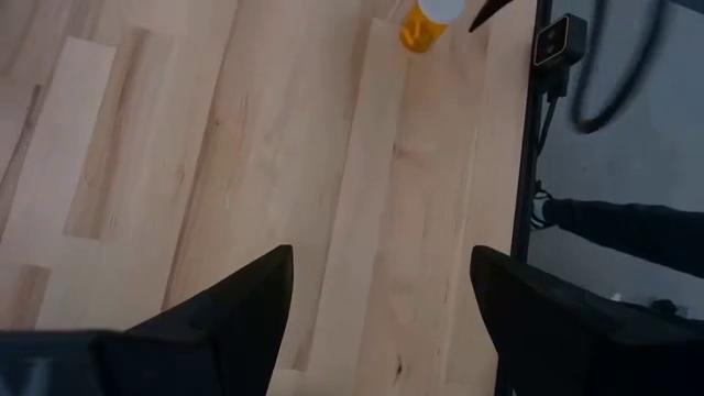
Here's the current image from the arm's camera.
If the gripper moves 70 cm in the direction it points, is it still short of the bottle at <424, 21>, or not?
no

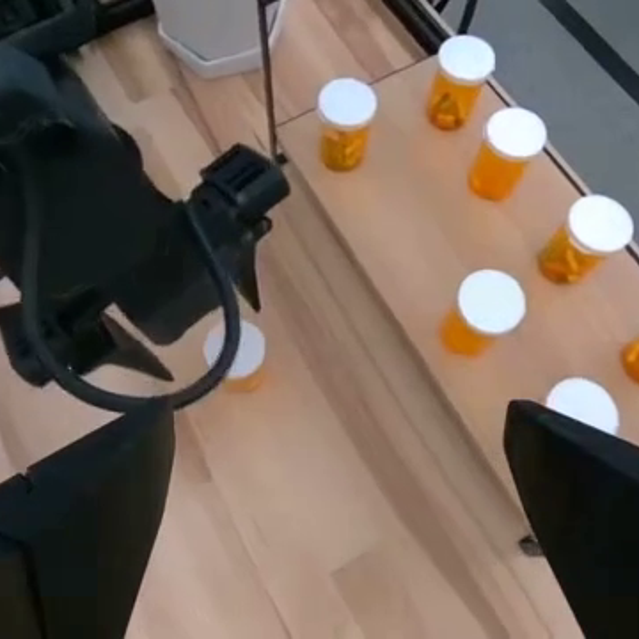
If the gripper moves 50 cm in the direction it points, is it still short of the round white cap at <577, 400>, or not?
no

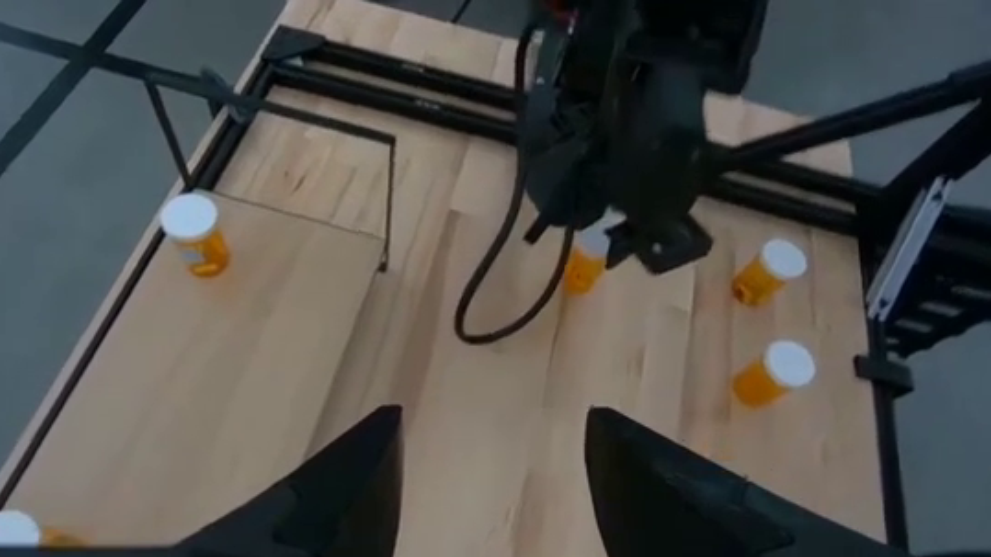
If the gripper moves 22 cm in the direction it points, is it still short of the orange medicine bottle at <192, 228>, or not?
yes

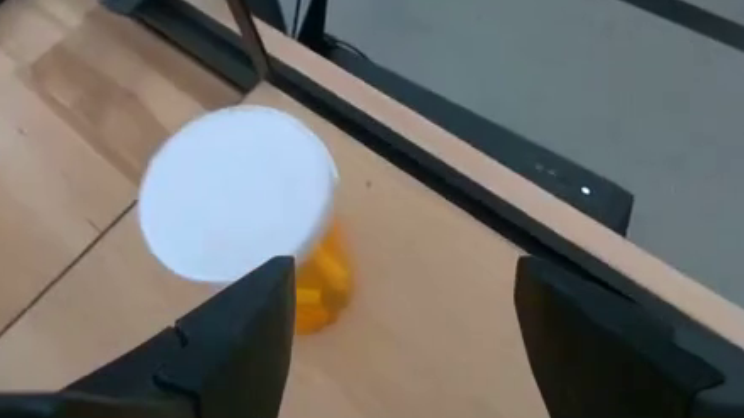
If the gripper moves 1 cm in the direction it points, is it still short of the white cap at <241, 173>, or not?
yes

